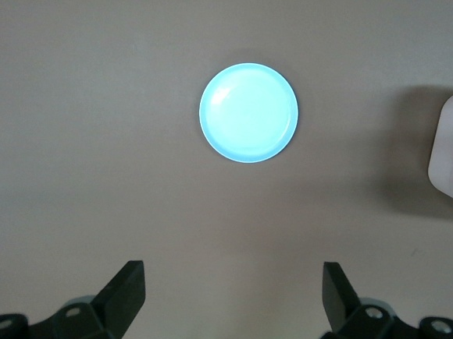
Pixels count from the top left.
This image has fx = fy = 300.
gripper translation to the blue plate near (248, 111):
Right 0.003 m / up 0.128 m / forward 0.425 m
